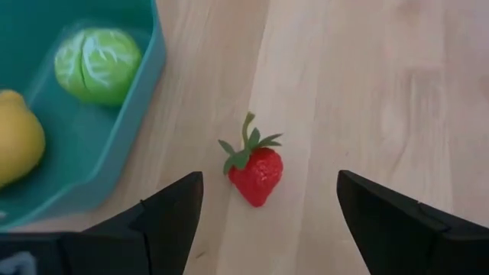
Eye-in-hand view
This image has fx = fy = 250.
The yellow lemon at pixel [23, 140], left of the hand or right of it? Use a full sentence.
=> Horizontally, the yellow lemon at pixel [23, 140] is offset from the gripper to the left.
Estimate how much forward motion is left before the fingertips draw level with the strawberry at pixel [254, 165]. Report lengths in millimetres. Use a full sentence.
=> The along-axis distance from the fingertips to the strawberry at pixel [254, 165] works out to 25 millimetres.
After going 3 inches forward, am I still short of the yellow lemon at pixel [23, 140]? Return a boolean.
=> False
